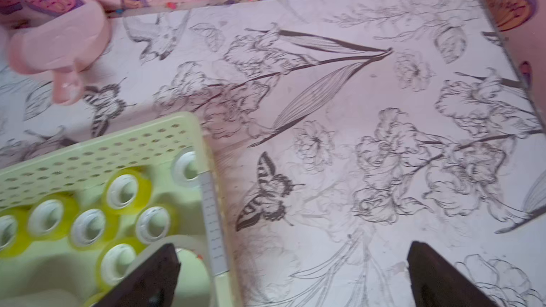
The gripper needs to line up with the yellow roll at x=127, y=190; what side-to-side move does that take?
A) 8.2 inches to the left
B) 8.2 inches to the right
A
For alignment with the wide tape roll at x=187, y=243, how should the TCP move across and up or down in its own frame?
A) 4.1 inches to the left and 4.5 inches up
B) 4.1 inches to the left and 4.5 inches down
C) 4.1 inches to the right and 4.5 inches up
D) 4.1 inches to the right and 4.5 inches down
B
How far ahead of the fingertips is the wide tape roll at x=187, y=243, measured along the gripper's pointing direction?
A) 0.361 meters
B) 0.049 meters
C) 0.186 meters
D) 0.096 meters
D
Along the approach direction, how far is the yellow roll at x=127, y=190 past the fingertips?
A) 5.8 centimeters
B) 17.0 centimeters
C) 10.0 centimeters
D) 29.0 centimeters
B
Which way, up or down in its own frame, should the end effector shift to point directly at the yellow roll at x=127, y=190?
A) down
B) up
A
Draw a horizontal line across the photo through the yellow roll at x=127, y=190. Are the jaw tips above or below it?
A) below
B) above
A
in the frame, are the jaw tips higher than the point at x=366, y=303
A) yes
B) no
A
